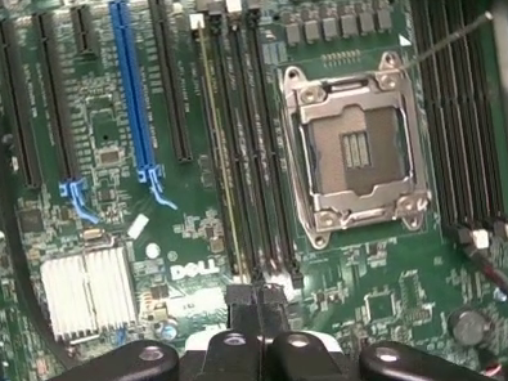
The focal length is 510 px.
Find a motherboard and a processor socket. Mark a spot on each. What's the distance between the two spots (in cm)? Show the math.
Motherboard: at (224, 116), depth ≈ 27.8 cm
Processor socket: at (353, 138), depth ≈ 28.4 cm
Offset in the image plane ≈ 7.3 cm
Depth offset = 28.4 - 27.8 = 0.6 cm
Straight-line distance = sqrt(offset in the image plane^2 + depth offset^2) = sqrt(7.3^2 + 0.6^2) = 7.3 cm
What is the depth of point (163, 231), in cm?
27.9
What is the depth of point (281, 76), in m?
0.281
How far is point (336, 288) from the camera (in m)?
0.288
